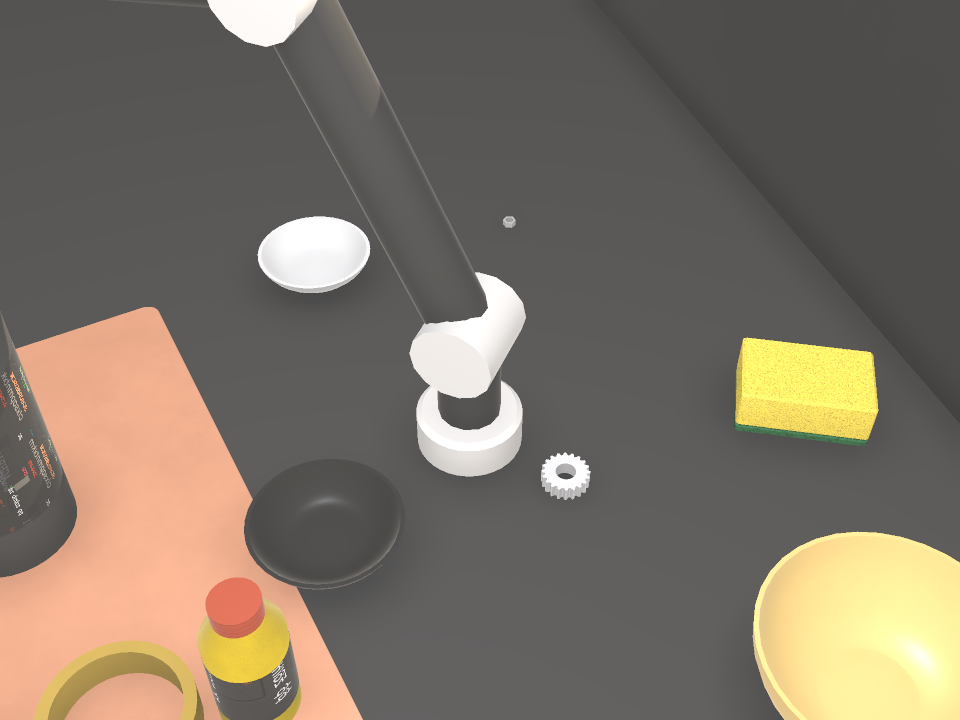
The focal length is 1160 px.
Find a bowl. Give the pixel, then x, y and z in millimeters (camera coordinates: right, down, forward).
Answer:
(324, 523), at (-105, 110, 779)

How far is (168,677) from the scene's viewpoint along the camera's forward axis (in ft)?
2.287

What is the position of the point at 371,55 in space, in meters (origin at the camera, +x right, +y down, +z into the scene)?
(-0.114, -0.319, 1.214)

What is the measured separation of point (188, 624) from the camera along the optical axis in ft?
2.391

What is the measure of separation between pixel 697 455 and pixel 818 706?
20.2 cm

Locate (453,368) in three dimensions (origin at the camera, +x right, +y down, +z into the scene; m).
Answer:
(-0.017, 0.005, 0.744)

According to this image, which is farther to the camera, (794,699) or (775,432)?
(775,432)

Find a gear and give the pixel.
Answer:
(561, 484)

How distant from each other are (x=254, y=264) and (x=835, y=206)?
480mm

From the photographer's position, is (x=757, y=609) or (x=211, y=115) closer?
(x=757, y=609)

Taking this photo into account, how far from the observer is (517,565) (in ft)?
2.495

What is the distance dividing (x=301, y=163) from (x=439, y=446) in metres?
0.397

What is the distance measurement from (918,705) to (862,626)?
0.184 feet

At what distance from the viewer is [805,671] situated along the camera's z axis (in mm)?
699

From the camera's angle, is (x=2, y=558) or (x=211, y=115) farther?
(x=211, y=115)

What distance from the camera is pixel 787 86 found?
3.151 ft

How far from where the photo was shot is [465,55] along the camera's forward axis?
121.4 centimetres

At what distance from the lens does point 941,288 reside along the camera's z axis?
2.727 feet

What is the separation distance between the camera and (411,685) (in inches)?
27.52
